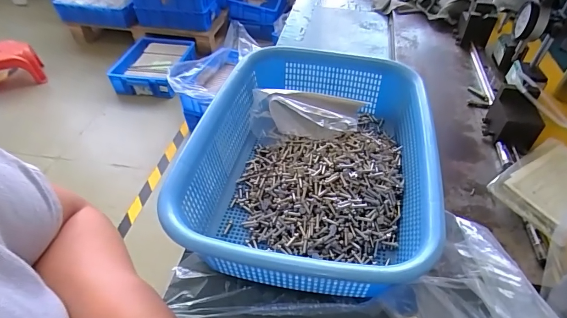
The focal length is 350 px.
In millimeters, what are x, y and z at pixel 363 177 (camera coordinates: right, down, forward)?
(75, 18, 323)

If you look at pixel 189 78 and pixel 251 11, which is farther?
pixel 251 11

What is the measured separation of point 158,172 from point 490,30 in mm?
1262

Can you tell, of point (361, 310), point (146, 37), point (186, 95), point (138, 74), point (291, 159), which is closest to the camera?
point (361, 310)

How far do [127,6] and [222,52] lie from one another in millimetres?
932

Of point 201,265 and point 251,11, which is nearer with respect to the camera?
point 201,265

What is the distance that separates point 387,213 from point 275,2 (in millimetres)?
2329

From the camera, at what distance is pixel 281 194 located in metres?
0.324

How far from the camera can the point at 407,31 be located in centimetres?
58.8

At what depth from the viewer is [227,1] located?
234.0 centimetres

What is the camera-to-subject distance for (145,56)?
197.5 cm

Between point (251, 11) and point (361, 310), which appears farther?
point (251, 11)

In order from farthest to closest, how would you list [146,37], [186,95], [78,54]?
1. [78,54]
2. [146,37]
3. [186,95]

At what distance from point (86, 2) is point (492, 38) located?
242.4cm

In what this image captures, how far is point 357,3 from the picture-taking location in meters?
0.732

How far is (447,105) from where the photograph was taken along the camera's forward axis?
0.442 metres

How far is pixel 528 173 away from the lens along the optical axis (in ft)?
1.055

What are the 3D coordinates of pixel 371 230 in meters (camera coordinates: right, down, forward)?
(0.078, 0.063, 0.303)

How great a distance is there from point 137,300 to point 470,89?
45.4cm

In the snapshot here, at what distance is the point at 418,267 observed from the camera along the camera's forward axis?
21.7 cm

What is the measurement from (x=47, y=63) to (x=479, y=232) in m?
2.739

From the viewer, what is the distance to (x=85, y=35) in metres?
2.318

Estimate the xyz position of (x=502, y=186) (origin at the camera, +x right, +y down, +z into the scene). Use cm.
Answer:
(19.9, 2.5, 30.6)
